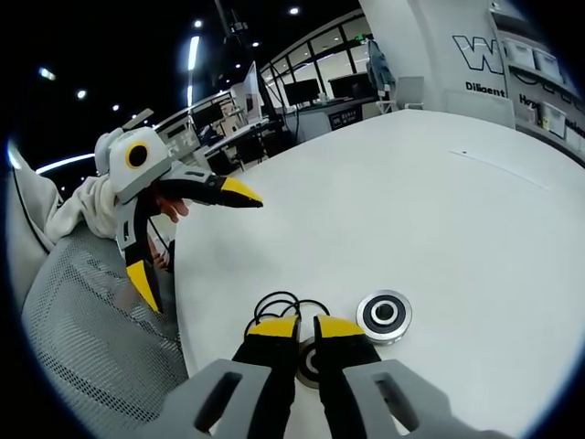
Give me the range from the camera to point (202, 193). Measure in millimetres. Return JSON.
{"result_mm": 192}
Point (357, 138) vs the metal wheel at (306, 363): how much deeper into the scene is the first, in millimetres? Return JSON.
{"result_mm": 410}
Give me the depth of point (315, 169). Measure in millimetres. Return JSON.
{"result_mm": 399}
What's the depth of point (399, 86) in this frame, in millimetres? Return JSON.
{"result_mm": 1621}
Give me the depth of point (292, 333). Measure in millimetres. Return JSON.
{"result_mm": 81}
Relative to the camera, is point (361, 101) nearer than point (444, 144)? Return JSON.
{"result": false}
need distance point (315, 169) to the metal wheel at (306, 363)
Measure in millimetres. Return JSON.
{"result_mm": 362}
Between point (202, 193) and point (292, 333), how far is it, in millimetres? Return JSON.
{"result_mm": 174}
